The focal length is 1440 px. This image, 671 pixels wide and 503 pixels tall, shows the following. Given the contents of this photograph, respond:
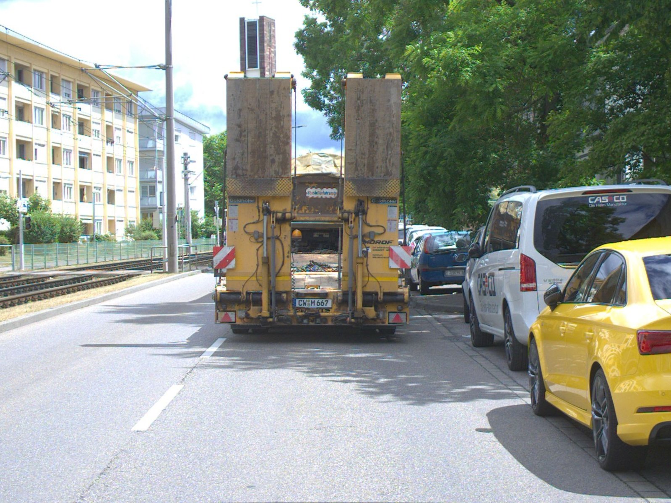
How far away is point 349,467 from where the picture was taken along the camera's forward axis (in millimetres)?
9217

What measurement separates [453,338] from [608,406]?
11.0 m

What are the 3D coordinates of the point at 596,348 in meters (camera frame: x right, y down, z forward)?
(1.68, 0.62, 9.25)

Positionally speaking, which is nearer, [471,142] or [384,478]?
[384,478]

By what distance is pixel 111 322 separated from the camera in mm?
22633

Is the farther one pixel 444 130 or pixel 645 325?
pixel 444 130

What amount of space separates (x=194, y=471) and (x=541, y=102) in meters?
20.1

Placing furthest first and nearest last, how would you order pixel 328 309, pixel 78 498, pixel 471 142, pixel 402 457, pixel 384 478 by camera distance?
1. pixel 471 142
2. pixel 328 309
3. pixel 402 457
4. pixel 384 478
5. pixel 78 498

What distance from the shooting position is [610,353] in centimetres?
892

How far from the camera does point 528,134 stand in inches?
1091

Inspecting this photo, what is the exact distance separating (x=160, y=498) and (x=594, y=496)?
249 centimetres

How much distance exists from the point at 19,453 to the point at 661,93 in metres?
15.9

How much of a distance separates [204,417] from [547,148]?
1550cm

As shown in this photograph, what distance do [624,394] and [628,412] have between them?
0.11m

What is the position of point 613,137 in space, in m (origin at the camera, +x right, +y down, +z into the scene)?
(4.57, -1.87, 23.68)

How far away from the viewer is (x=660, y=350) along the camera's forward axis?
8210mm

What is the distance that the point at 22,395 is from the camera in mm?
12825

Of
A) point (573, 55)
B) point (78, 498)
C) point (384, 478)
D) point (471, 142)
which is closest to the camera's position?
point (78, 498)

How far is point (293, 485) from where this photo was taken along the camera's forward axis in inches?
335

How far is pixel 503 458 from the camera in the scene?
9.51 meters

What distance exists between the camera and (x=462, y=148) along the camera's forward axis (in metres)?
25.3

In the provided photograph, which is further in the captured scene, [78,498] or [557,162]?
[557,162]

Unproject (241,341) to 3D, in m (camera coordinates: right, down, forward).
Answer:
(-1.21, 1.16, 18.55)
